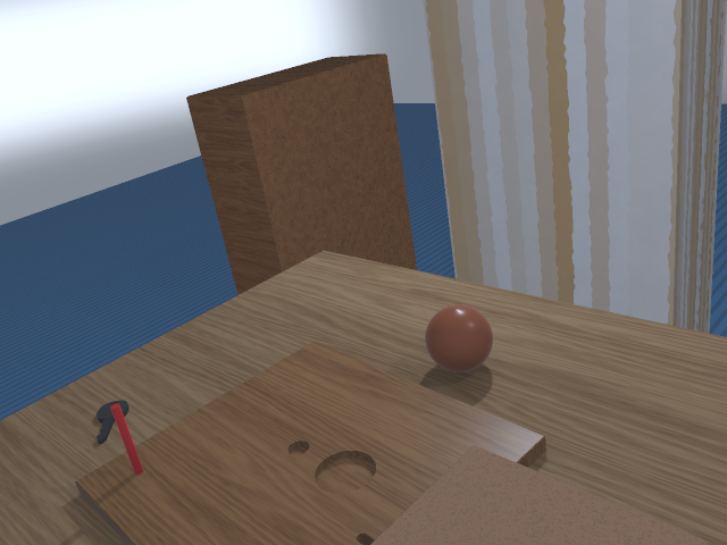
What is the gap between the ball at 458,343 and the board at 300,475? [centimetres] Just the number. 2.0
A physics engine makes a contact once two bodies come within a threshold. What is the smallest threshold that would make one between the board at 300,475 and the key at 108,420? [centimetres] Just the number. 3.5
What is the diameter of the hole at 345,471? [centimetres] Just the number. 3.2
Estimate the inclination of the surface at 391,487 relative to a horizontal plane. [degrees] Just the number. 0
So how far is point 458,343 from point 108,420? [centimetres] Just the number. 23.2
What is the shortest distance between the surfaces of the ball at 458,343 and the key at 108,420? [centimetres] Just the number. 20.3
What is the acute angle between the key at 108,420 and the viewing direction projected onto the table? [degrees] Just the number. 1
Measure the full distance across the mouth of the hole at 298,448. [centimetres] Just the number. 1.2
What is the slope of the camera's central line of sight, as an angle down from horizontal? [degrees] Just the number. 24
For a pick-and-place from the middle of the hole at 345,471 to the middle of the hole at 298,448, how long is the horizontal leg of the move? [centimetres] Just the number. 3.6
